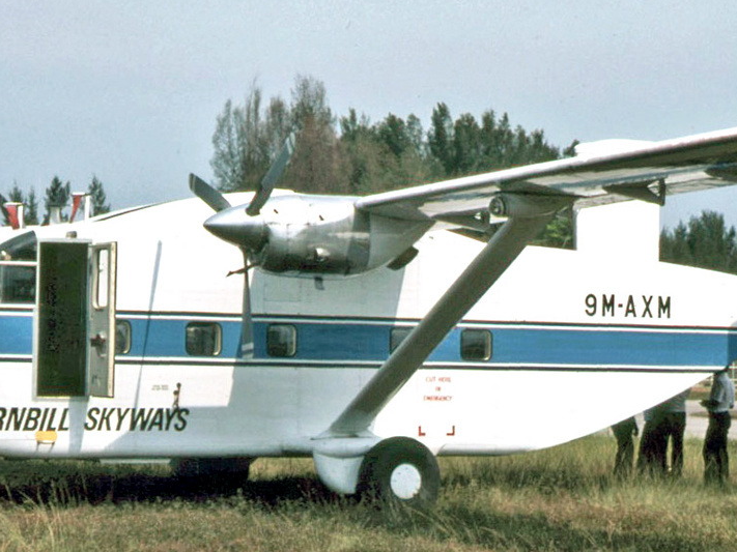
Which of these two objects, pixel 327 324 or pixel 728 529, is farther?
pixel 327 324

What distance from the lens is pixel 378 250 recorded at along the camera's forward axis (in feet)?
45.0

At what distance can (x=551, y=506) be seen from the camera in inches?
541

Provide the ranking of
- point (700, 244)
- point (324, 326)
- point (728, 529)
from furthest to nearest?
point (700, 244)
point (324, 326)
point (728, 529)

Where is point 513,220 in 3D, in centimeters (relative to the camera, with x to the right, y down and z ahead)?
(138, -53, 1262)

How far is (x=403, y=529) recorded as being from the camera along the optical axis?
39.2ft

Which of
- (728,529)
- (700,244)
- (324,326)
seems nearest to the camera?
(728,529)

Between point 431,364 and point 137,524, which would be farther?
point 431,364

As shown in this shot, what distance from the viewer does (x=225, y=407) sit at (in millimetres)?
14019

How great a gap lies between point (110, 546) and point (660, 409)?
27.7 feet

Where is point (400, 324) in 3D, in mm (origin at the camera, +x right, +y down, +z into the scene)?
(361, 547, 14830)

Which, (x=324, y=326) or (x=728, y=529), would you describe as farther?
(x=324, y=326)

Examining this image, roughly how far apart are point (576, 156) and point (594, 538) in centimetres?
361

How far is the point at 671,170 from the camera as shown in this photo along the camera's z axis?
453 inches

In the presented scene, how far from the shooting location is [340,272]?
1347cm

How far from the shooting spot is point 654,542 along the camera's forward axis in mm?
11254

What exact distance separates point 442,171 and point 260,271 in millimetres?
44562

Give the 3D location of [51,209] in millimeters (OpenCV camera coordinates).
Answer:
(-3534, -738, 14839)

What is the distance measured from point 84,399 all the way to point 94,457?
0.62 meters

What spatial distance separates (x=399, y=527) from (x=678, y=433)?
20.1 ft

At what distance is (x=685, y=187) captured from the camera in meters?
12.8

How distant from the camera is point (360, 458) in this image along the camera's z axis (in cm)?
1401

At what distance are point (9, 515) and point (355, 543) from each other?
3616 mm
